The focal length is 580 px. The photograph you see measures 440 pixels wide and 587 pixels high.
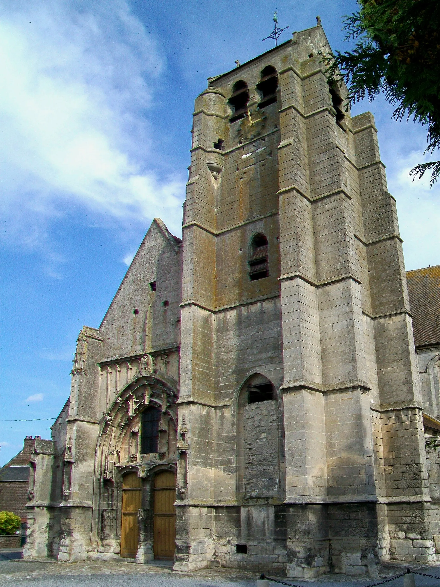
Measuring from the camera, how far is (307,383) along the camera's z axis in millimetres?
13188

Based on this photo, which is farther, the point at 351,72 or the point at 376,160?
the point at 376,160

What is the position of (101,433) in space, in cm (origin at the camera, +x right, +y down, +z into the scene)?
(-356, 421, 1741)

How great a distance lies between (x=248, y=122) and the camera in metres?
18.2

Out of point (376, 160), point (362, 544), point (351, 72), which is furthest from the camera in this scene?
point (376, 160)

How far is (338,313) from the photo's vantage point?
555 inches

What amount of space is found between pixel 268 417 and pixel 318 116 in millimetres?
8513

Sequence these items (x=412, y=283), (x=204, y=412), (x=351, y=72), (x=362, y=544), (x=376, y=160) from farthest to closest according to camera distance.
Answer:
(x=412, y=283) → (x=376, y=160) → (x=204, y=412) → (x=362, y=544) → (x=351, y=72)

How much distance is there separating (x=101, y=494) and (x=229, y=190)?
977cm

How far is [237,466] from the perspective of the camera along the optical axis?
568 inches

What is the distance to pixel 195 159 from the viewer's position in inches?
703

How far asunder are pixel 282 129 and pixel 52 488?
498 inches

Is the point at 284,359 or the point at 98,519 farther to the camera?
the point at 98,519

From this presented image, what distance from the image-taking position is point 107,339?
18766 mm

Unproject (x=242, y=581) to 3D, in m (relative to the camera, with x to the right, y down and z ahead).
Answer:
(0.45, 5.82, 11.69)

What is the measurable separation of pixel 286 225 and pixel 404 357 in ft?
15.7

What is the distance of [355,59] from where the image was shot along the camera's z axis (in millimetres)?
6496

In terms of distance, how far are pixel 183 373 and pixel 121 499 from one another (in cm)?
455

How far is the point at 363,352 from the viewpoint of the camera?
14031 mm

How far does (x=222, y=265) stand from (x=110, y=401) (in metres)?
5.43

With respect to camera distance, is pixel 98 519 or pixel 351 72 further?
pixel 98 519

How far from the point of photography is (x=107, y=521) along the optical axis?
54.0 feet

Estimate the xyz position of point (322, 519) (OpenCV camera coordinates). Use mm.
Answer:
(2211, 4885, 12508)
